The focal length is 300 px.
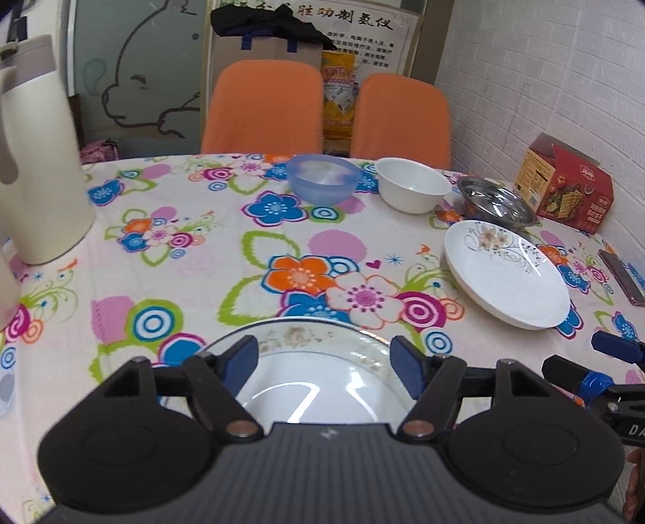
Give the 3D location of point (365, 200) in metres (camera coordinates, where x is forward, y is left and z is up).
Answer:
(0.413, -0.044, 0.095)

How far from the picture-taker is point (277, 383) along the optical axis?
18.9 centimetres

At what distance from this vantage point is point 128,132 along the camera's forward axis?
113.5cm

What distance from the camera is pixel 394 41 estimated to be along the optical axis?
1061 millimetres

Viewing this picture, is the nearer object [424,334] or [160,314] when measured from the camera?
[160,314]

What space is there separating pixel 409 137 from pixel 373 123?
135 mm

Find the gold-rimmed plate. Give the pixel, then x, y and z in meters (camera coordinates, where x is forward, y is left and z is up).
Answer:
(319, 387), at (0.192, 0.010, -0.081)

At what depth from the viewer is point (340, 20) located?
97.1 centimetres

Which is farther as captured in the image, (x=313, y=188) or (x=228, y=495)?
(x=313, y=188)

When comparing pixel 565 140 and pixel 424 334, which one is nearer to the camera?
pixel 424 334

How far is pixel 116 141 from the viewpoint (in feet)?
3.547

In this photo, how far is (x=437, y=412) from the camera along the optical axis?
0.221 feet

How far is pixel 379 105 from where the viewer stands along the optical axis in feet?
2.813

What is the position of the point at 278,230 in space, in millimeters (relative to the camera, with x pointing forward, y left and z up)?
(332, 62, 42)

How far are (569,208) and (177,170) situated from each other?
75.9 centimetres

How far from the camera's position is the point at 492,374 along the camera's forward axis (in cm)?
9.0

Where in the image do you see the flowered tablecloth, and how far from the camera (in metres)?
(202, 258), 0.280 metres

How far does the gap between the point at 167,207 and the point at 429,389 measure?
14.59 inches

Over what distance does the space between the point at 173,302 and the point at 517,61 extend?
3.745ft
